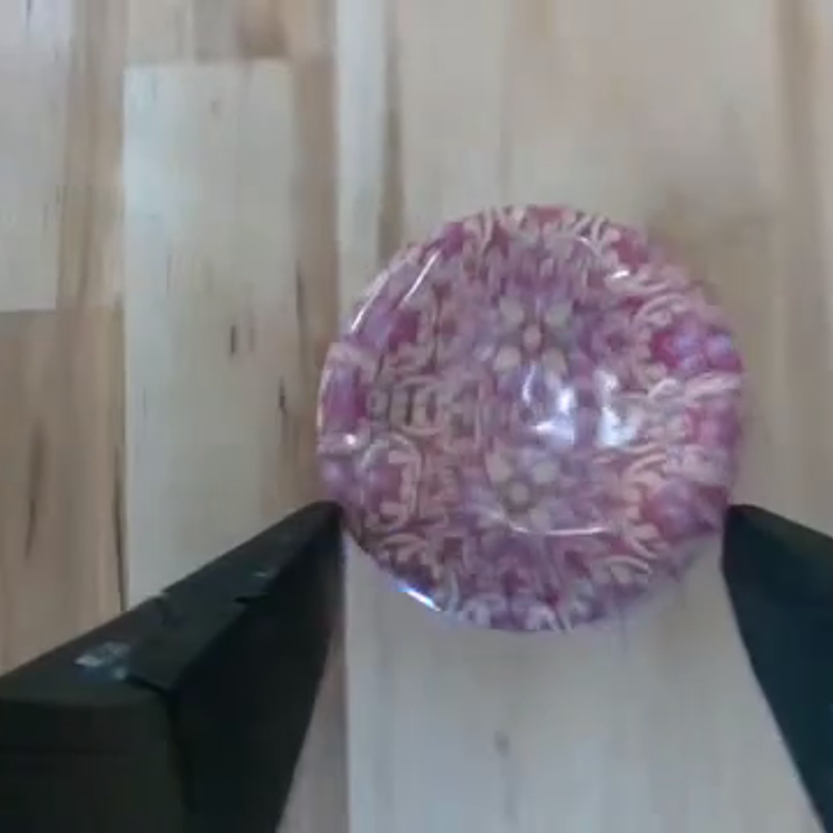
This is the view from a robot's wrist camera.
Estimate the sideways and vertical offset of the pink patterned cup from the gripper's line of sight. Reply in plain English.

Correction is 0.0 inches to the left and 1.0 inches up.

